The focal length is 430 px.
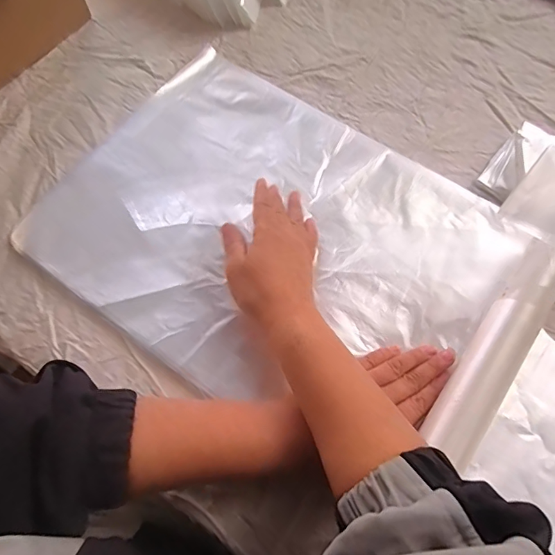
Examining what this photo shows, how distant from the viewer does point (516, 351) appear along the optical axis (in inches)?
13.29

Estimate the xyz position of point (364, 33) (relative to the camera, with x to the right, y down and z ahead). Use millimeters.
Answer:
(107, -299, 524)

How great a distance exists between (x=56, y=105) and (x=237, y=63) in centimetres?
21.0

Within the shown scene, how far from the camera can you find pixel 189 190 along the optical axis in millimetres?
423

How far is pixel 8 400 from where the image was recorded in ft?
0.794

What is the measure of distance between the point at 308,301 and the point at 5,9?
448 mm

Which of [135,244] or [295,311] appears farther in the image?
[135,244]

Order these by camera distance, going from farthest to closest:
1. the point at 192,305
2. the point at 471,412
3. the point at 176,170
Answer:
the point at 176,170 → the point at 192,305 → the point at 471,412

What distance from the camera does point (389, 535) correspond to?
8.04 inches

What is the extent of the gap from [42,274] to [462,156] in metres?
0.433

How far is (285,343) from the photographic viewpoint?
0.300 m

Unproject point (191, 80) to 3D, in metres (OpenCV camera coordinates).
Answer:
(-0.096, -0.219, 0.478)

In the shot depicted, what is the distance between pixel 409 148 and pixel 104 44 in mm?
384

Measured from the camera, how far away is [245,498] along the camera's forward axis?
0.331 m

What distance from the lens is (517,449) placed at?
0.333 meters

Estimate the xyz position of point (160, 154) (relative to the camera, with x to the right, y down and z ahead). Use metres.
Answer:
(-0.118, -0.124, 0.437)

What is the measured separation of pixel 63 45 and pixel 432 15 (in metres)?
0.453

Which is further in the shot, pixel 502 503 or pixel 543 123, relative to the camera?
pixel 543 123

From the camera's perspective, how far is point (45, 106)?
1.570 feet

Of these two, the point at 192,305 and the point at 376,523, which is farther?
the point at 192,305

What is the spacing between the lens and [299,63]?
50.5 cm

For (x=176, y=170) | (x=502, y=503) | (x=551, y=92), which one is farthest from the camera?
(x=551, y=92)

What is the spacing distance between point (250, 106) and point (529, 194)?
0.973 ft
